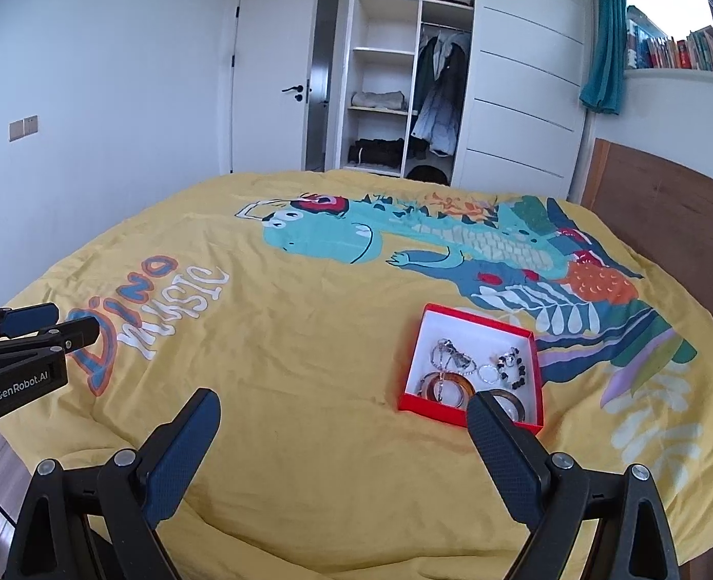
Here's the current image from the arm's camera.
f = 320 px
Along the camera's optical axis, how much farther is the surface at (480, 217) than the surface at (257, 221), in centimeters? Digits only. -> 20.6
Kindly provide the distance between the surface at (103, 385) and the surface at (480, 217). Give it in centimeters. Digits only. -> 116.6
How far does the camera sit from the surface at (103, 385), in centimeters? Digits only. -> 33.1
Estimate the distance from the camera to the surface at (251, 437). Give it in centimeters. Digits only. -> 32.8
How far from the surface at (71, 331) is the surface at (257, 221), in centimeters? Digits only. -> 77.2
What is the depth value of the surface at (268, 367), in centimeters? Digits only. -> 42.9
